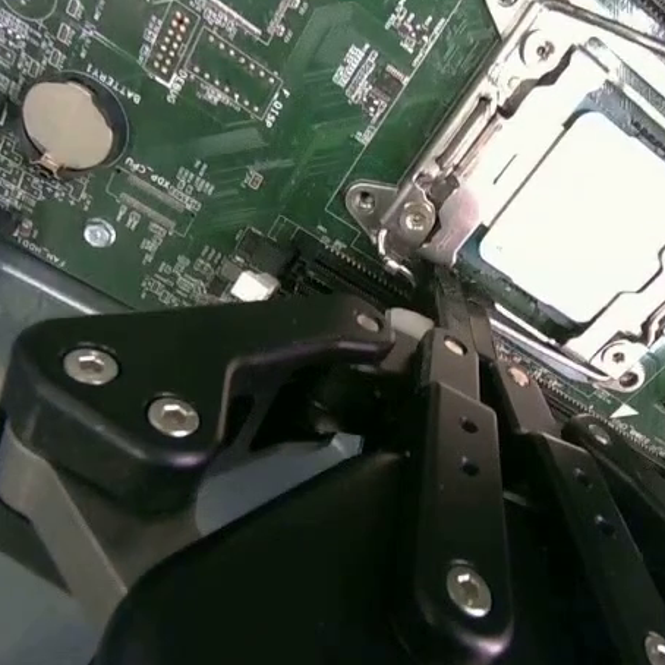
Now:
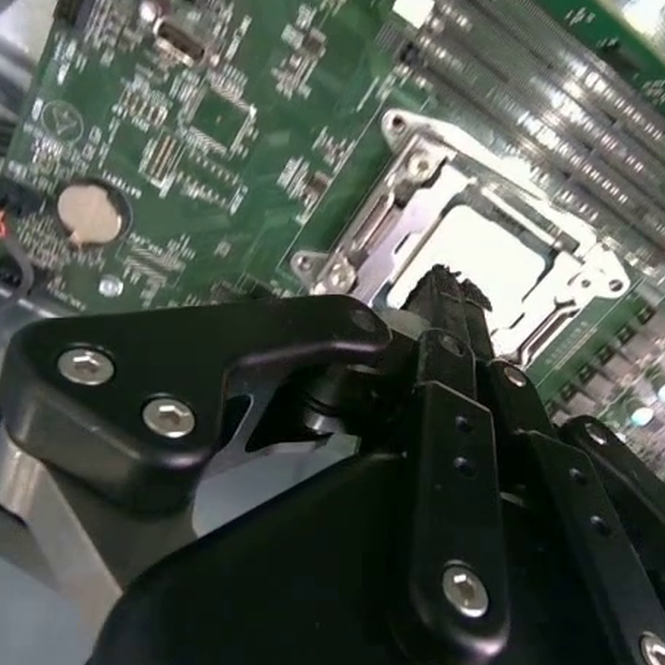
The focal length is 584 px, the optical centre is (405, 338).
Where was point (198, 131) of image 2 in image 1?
[221, 2]
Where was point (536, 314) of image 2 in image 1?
out of view
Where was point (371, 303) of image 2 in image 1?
[454, 256]
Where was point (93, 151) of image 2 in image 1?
[71, 33]
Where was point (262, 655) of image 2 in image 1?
on the gripper
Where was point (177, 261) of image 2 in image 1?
[191, 198]
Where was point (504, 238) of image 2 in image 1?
[648, 161]
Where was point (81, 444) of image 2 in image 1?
on the gripper
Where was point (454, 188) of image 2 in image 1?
[586, 86]
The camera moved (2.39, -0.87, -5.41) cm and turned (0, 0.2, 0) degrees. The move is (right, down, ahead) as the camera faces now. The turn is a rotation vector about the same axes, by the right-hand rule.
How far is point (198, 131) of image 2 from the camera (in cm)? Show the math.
Match in image 1: (221, 2)
Lens distortion: small
Corrected for the turn = (221, 2) rotated by (0, -0.2, 0) degrees = (219, 2)
Parallax in y = 2 - 131 = -129 px
Pixels from centre = 2 - 338 = -336 px
Depth = (focal length * move down - pixels from centre * move ahead) / parallax = (584 * (-0.87) - (-336) * (-5.41)) / (-129) = (-508.08 - 1817.76) / (-129) = -2325.84 / (-129) = 18.0 cm
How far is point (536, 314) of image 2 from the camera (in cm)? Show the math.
Match in image 1: out of view, so can't triangulate
Estimated depth ~ 20.4 cm
